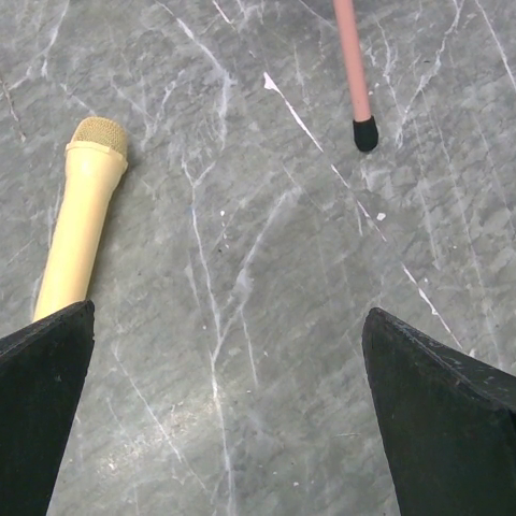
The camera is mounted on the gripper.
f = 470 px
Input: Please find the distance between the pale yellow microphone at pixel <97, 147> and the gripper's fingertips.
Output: About 26.0 cm straight-line.
